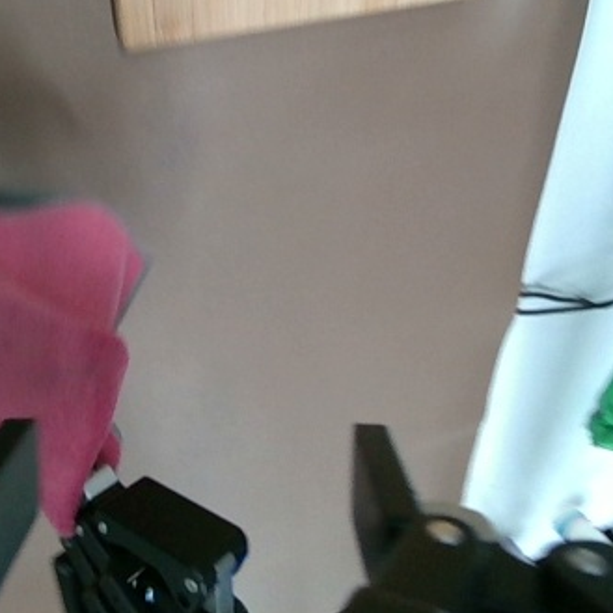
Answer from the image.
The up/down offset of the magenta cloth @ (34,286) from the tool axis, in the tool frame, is 1.6 cm up.
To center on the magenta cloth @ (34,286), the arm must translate left.
